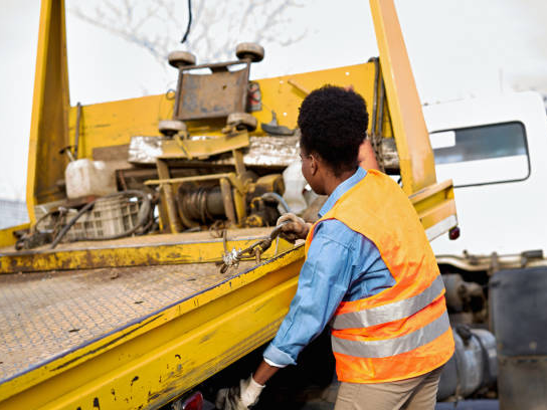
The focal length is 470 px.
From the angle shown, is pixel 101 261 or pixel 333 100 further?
pixel 101 261

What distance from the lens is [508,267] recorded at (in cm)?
400

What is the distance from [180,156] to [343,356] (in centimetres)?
226

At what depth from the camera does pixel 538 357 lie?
354cm

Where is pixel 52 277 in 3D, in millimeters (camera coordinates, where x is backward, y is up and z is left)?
(-2101, -320, 968)

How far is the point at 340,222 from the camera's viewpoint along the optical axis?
130 centimetres

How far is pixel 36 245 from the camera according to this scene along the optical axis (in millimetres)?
2703

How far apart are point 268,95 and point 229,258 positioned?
2.21 metres

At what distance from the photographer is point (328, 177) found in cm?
147

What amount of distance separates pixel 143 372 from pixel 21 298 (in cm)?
82

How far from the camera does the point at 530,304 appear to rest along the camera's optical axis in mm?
3642

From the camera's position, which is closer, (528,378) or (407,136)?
(407,136)

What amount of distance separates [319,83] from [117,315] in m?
2.59

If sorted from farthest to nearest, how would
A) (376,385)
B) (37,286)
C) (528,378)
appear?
(528,378) → (37,286) → (376,385)

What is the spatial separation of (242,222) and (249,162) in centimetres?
50

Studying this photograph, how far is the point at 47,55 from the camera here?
3.62m

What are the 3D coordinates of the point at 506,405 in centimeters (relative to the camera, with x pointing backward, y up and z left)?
(-359, -153, -178)

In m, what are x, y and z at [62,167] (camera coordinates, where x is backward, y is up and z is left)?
(-3.78, 0.30, 1.67)

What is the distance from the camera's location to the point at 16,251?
8.14ft

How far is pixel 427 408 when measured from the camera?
150cm

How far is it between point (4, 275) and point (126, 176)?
1.51m

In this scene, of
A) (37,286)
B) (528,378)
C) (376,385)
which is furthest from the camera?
(528,378)

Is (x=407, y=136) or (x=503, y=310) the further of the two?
(x=503, y=310)
